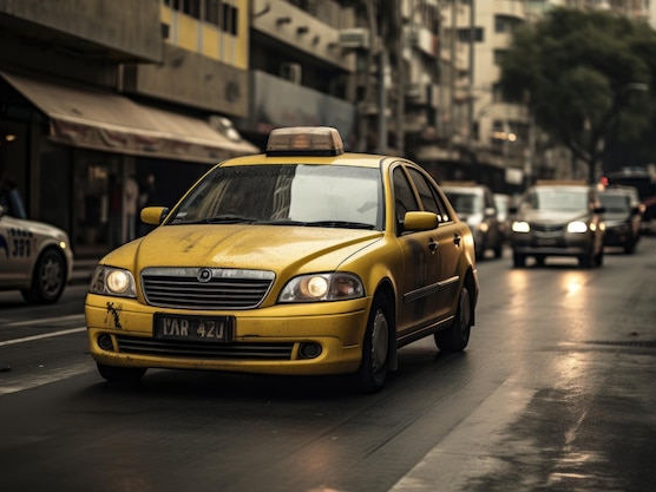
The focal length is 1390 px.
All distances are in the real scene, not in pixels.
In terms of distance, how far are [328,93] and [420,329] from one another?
45.2m

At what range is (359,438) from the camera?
276 inches

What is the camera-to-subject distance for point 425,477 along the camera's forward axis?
6016 millimetres

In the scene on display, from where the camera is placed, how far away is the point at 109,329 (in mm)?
8324

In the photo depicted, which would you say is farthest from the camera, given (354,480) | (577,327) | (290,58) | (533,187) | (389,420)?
(290,58)

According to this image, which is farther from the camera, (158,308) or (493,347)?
(493,347)

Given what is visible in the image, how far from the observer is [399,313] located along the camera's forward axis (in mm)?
9090

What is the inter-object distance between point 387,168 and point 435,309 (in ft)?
3.98

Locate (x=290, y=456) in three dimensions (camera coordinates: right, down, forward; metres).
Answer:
(-0.17, 0.98, 6.48)

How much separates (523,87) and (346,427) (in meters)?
72.5

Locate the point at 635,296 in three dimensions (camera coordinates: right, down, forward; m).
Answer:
(4.37, 0.72, 19.70)

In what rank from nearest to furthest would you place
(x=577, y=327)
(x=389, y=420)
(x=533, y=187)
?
(x=389, y=420) → (x=577, y=327) → (x=533, y=187)

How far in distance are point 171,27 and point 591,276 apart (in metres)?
14.7

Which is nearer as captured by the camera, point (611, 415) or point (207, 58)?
point (611, 415)

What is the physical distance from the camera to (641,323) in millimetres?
14816

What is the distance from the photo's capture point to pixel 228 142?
36.8m

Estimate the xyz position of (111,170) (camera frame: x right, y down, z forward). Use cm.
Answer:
(-522, -182, 3348)

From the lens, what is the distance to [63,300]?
18265 millimetres

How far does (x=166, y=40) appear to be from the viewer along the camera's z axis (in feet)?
116

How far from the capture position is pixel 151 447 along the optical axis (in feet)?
21.8

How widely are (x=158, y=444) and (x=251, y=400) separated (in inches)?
61.5

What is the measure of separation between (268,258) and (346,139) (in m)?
43.7

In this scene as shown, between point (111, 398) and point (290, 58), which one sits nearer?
point (111, 398)
